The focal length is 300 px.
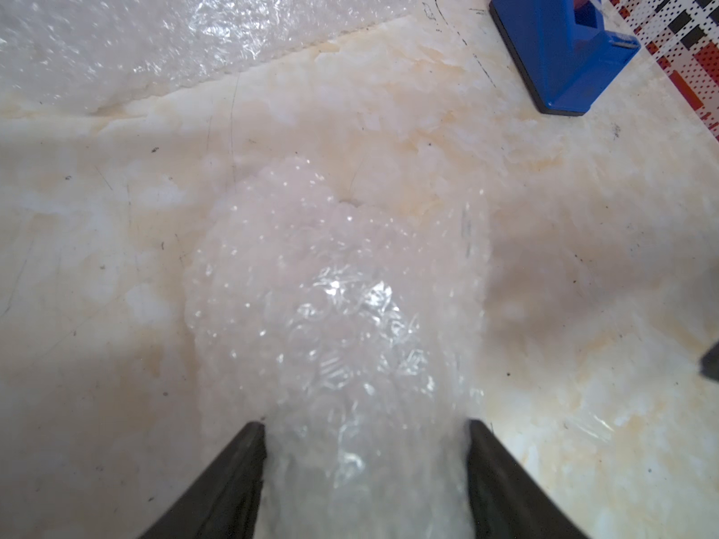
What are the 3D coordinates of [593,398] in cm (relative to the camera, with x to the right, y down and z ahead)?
(15.3, 7.9, 19.7)

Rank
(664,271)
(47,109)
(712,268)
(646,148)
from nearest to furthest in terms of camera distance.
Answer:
(47,109)
(664,271)
(712,268)
(646,148)

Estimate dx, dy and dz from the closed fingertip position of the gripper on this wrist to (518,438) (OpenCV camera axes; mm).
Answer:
(90, 40, 76)

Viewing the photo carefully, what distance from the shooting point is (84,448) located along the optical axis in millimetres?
118

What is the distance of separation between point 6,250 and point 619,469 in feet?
1.11

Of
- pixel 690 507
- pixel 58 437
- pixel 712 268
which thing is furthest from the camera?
pixel 712 268

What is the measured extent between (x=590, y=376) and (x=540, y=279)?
0.218 feet

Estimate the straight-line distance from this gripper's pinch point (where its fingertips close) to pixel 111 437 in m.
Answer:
0.10

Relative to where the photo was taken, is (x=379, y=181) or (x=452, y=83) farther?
(x=452, y=83)

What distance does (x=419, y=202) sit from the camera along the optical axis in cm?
20.7

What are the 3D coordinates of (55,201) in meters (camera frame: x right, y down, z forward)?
(-0.144, -0.031, 0.143)

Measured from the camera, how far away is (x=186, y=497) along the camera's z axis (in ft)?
0.22

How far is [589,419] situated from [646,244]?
17.8 cm

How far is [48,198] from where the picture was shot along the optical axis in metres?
0.14

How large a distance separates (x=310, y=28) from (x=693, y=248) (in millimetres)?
395

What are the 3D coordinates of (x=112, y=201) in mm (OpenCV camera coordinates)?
(-123, -32, 150)

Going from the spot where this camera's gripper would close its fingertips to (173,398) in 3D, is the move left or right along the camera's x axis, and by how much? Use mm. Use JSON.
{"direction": "left", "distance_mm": 81}

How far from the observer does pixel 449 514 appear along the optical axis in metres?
0.08

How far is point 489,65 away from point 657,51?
0.43m

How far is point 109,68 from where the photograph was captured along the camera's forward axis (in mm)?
141

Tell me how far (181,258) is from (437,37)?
29.1 centimetres

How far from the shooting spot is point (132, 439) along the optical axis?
0.12 meters

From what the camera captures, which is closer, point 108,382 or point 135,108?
point 108,382

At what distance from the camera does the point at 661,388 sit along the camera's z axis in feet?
0.71

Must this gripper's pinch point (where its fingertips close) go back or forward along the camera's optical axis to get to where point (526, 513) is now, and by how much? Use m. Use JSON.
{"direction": "back", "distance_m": 0.035}

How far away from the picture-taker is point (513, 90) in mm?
292

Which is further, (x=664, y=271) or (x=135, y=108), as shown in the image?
(x=664, y=271)
